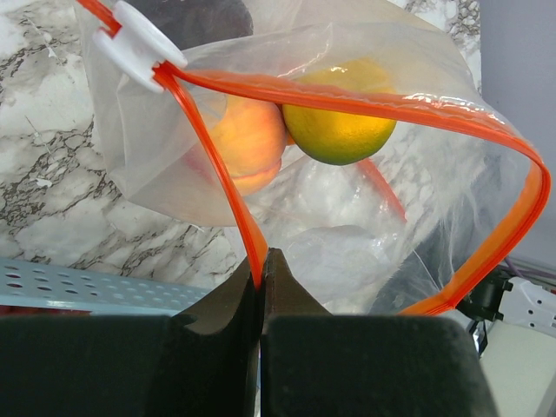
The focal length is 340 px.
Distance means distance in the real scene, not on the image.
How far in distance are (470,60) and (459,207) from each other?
270 millimetres

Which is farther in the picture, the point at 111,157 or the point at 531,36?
the point at 531,36

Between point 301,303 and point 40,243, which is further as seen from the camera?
point 40,243

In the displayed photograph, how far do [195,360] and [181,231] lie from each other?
0.279 m

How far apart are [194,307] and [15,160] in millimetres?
214

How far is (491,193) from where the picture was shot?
756 millimetres

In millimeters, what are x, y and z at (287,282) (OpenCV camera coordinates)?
(2, 21, 101)

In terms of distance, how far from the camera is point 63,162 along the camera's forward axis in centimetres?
23.9

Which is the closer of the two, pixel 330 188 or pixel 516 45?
pixel 330 188

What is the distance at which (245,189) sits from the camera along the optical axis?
237 mm

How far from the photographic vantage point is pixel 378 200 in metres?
0.500

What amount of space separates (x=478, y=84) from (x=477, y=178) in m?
0.196

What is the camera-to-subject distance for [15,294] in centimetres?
17.3

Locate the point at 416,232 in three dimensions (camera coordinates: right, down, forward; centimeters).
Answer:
(23.4, 3.3, 58.8)

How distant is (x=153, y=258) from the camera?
0.299m

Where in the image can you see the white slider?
(140, 44)

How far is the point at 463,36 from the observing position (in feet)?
1.738

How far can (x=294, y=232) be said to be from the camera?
0.403 m
